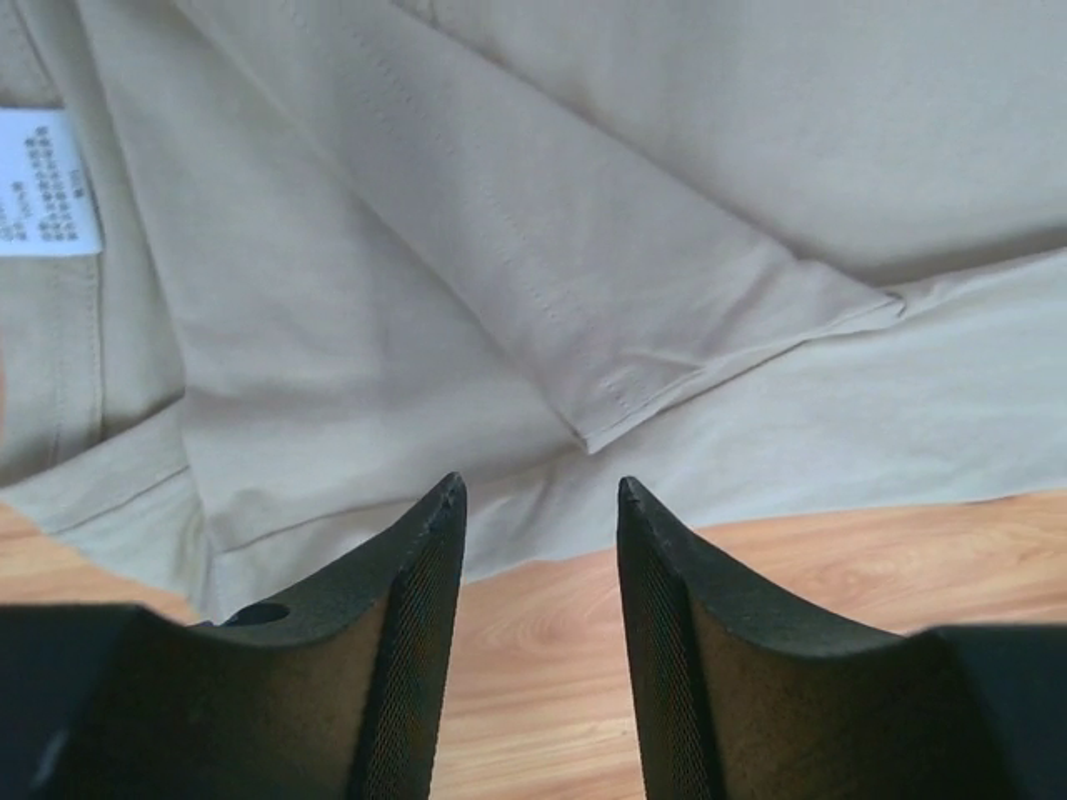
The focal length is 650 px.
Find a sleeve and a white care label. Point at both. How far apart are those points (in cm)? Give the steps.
Sleeve: at (667, 317), depth ~ 18.4 cm
White care label: at (40, 184), depth ~ 14.2 cm
Gap across the image ~ 14.8 cm
Depth gap = 18.4 - 14.2 = 4.2 cm
Straight-line distance = sqrt(gap across the image**2 + depth gap**2) = sqrt(14.8**2 + 4.2**2) = 15.4 cm
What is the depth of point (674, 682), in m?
0.082
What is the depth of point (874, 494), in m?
0.242
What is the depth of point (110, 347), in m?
0.166
